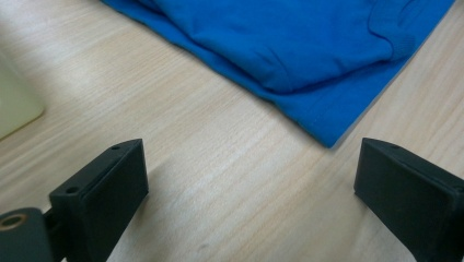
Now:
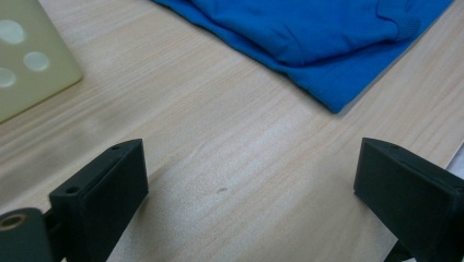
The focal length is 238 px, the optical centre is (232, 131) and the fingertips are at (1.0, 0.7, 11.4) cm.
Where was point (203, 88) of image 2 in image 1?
[181, 121]
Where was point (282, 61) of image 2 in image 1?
[269, 88]
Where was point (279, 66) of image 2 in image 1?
[266, 93]
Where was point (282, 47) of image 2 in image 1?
[268, 73]
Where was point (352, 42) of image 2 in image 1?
[345, 65]
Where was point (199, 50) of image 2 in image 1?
[178, 74]
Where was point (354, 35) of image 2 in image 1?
[346, 57]
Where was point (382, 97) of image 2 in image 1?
[377, 126]
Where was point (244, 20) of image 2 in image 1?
[226, 40]
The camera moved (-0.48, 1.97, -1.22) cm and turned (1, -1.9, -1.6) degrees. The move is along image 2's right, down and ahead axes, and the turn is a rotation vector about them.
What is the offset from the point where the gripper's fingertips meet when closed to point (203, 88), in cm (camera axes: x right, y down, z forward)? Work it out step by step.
Same point in image 1: (181, 121)
Lens distortion: small
With the camera's turn undone = (181, 121) rotated by (-1, 1.9, 1.6) degrees = (189, 124)
Shift in y = 124 - 88 = 36 px
Pixels from centre = 124 - 131 = -7 px
Depth = (focal length * move down - pixels from centre * move ahead) / shift = (238 * 1.97 - (-7) * (-1.22)) / 36 = (468.86 - 8.54) / 36 = 460.32 / 36 = 12.8 cm
Right of the camera = (x - centre x) * depth / focal length = (203 - 232) * 12.8 / 238 = -1.6 cm
Down from the camera = (y - centre y) * depth / focal length = (88 - 131) * 12.8 / 238 = -2.3 cm
Offset = (right, down, depth) - fingertips = (-1.6, -2.3, 12.8) - (1.0, 0.7, 11.4) = (-2.6, -3.0, 1.4) cm
Between the fingers? no
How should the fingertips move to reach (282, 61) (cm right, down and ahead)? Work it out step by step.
Same point in image 1: (269, 88)
Lens distortion: small
With the camera's turn undone = (269, 88) rotated by (-1, 1.9, 1.6) degrees = (278, 93)
Shift in y = 93 - 61 = 32 px
Pixels from centre = 93 - 131 = -38 px
Depth = (focal length * move down - pixels from centre * move ahead) / shift = (238 * 1.97 - (-38) * (-1.22)) / 32 = (468.86 - 46.36) / 32 = 422.5 / 32 = 13.2 cm
Right of the camera = (x - centre x) * depth / focal length = (282 - 232) * 13.2 / 238 = 2.8 cm
Down from the camera = (y - centre y) * depth / focal length = (61 - 131) * 13.2 / 238 = -3.9 cm
Offset = (right, down, depth) - fingertips = (2.8, -3.9, 13.2) - (1.0, 0.7, 11.4) = (1.8, -4.6, 1.8) cm
Between the fingers? no
